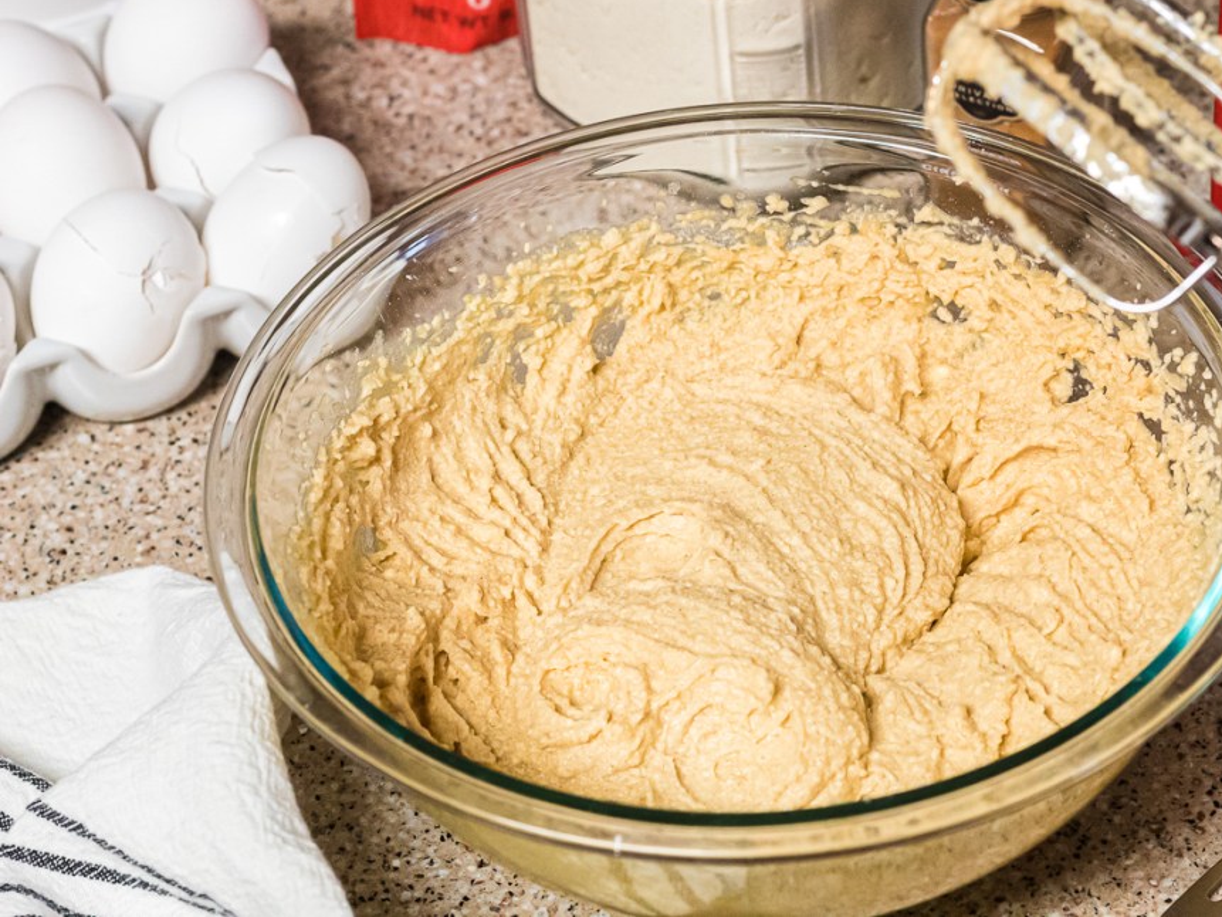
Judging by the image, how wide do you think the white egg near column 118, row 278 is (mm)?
About 43 millimetres.
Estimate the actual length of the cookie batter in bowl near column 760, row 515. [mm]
About 235 millimetres.
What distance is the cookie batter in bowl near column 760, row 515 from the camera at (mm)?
About 634 millimetres.
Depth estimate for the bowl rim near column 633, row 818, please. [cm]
About 51.7 centimetres.
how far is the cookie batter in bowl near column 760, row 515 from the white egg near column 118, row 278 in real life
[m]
About 0.197 metres.
